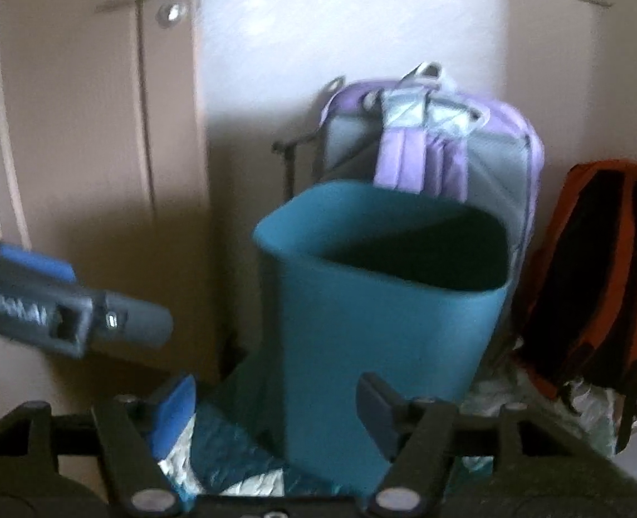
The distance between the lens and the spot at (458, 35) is 578 millimetres.
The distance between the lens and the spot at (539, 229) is 632 millimetres.
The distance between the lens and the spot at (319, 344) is 332 millimetres.
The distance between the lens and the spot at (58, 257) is 1007 millimetres.
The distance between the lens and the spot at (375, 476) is 391 millimetres.
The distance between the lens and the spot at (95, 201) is 896 millimetres.
